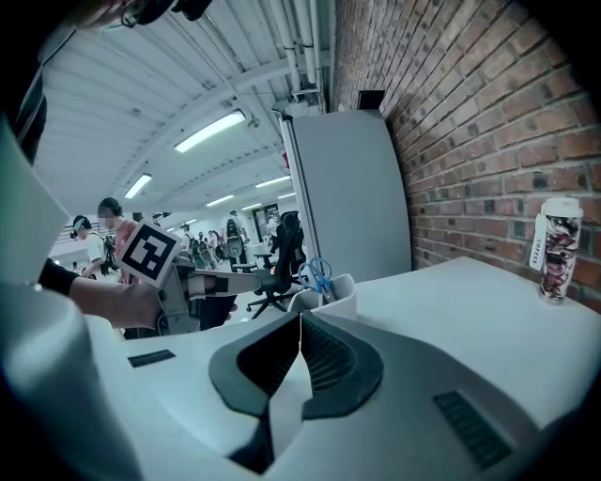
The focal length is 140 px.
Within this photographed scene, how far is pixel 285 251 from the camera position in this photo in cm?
137.6

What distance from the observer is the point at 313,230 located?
673 mm

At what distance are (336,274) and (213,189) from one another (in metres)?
4.442

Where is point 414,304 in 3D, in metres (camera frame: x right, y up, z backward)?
(0.240, -0.133, -0.241)

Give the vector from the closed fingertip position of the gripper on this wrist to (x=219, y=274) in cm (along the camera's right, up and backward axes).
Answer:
(-10.3, 0.9, -6.7)

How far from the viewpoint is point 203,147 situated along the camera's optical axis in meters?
2.172

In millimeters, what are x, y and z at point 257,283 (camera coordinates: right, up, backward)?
(-68, -64, -211)

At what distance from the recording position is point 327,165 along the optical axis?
0.618 meters

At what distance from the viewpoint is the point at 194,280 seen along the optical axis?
154 millimetres

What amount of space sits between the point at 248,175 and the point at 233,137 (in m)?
1.487

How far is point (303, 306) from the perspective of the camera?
286 mm

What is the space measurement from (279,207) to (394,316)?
175.33 inches

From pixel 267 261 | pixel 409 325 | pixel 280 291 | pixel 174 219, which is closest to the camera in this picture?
pixel 409 325

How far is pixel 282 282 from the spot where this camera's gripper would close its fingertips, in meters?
1.337

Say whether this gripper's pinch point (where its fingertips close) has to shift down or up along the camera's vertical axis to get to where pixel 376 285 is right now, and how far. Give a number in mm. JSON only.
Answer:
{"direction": "down", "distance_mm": 69}

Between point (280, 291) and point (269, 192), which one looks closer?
point (280, 291)

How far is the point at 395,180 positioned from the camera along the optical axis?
23.36 inches

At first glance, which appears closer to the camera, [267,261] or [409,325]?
[409,325]

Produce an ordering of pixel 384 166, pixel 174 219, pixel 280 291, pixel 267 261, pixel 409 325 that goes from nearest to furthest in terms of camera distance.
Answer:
1. pixel 409 325
2. pixel 384 166
3. pixel 280 291
4. pixel 267 261
5. pixel 174 219

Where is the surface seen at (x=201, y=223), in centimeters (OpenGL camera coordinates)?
(-307.4, 59.2, -383.1)

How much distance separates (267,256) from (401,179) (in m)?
1.654

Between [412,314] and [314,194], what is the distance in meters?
0.583

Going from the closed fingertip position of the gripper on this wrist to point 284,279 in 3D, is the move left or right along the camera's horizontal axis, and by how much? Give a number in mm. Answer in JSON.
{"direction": "left", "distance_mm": 169}

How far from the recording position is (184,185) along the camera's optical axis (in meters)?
3.339

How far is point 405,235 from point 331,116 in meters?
0.713

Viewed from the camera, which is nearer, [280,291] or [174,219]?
[280,291]

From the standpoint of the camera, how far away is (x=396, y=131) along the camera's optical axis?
0.564 m
